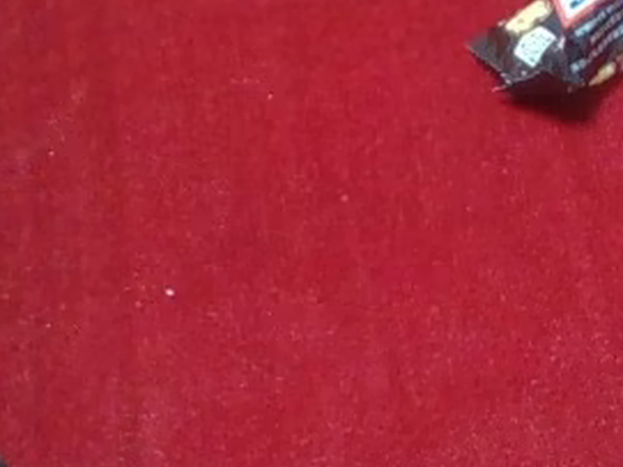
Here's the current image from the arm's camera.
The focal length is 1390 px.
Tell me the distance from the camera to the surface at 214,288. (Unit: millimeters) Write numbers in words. Four hundred twenty-four millimetres.
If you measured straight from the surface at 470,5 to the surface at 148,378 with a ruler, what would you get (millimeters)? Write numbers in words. One hundred sixty-four millimetres.
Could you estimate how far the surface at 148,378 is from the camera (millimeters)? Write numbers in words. Four hundred twelve millimetres.
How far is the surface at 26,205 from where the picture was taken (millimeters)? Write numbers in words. Four hundred forty-nine millimetres.
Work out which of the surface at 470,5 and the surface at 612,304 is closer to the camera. The surface at 612,304.
